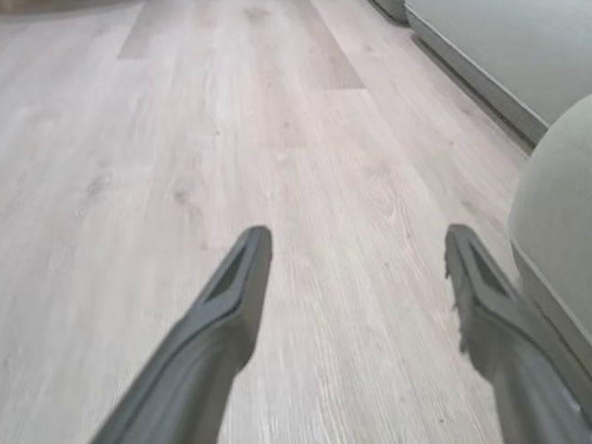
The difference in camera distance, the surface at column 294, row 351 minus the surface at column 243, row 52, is -875 mm.
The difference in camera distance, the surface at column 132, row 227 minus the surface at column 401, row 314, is 179 mm.
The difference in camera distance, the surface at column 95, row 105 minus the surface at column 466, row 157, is 241 mm.
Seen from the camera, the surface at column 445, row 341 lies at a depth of 618 mm.
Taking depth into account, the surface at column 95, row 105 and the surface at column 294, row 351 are 912 mm apart.
